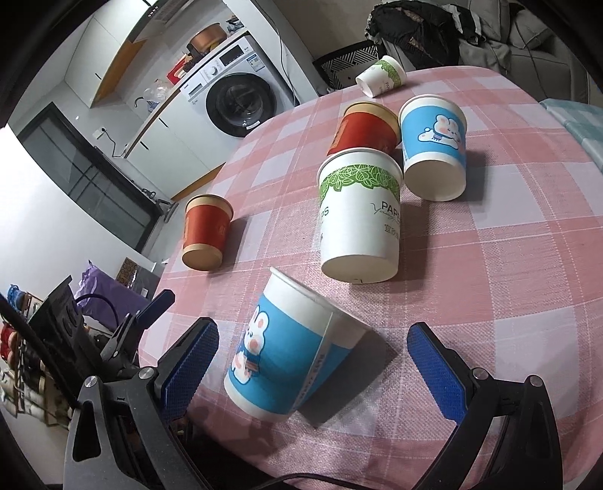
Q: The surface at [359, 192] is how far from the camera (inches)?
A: 5.7 inches
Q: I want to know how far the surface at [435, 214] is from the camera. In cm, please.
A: 17.6 centimeters
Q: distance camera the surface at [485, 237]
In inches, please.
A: 5.6 inches
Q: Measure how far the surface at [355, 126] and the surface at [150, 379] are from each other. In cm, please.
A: 24.4 centimeters
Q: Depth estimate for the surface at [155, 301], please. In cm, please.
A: 21.3 centimeters
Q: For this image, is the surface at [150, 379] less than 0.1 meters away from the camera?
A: yes
